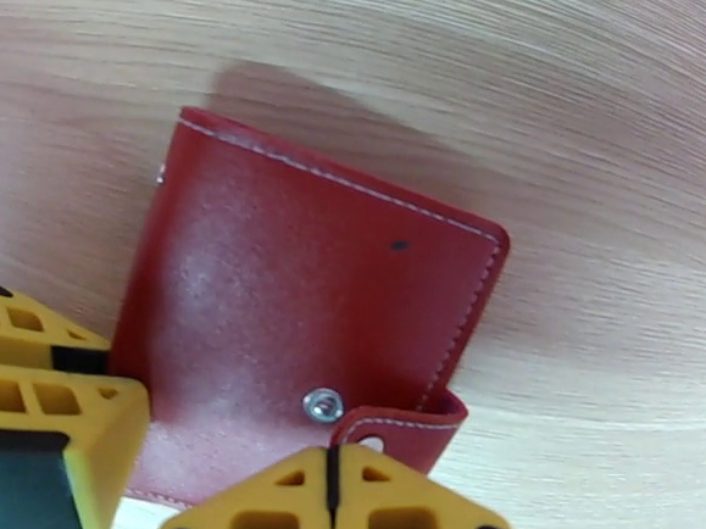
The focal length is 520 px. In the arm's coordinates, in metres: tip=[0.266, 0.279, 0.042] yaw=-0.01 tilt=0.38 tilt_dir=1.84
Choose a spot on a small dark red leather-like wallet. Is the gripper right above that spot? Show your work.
Small dark red leather-like wallet: at (292, 274)
Spot straight below the gripper: (347, 421)
Error right in the picture ≈ -0.011 m
Error up in the picture ≈ 0.035 m
Picture right, in the arm's axes = (cos(yaw), sin(yaw)) = (cos(-0.01), sin(-0.01)) = (1.000, -0.010)
Picture up, in the arm's axes = (-sin(yaw), cos(yaw)) = (0.010, 1.000)
Move = error right × picture right + error up × picture up = -0.011 × (1.000, -0.010) + 0.035 × (0.010, 1.000) = (-0.011, 0.035) m
Target = tip + move = (0.266, 0.279) + (-0.011, 0.035) = (0.255, 0.314) m
Distance to move = √((-0.011)² + 0.035²) = 0.037 m
Lined up (within 0.02 m)? 0.037 ≥ 0.02, so no
